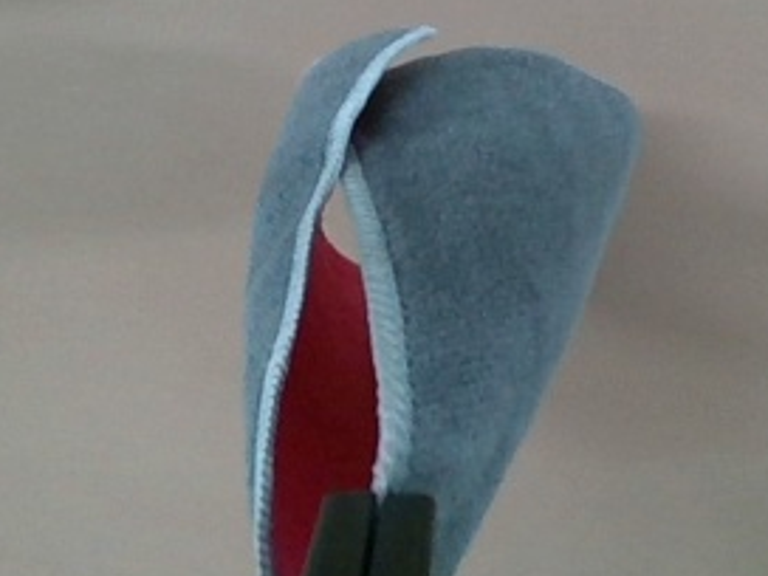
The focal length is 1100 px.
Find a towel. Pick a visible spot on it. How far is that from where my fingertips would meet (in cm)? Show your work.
Where the fingertips would meet: pixel (383, 560), depth ≈ 16.4 cm
Towel: pixel (464, 247), depth ≈ 18.1 cm
Forward = object depth - fingertip depth = 18.1 - 16.4 = 1.7 cm
Right of the fingertips ≈ 1.2 cm
Down from the fingertips ≈ -4.6 cm
Total distance = sqrt(forward^2 + right^2 + down^2) = sqrt(1.7^2 + 1.2^2 + (-4.6)^2) = 5.0 cm
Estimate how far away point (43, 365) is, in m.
0.586
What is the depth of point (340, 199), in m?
0.259
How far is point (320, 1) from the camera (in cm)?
53.6
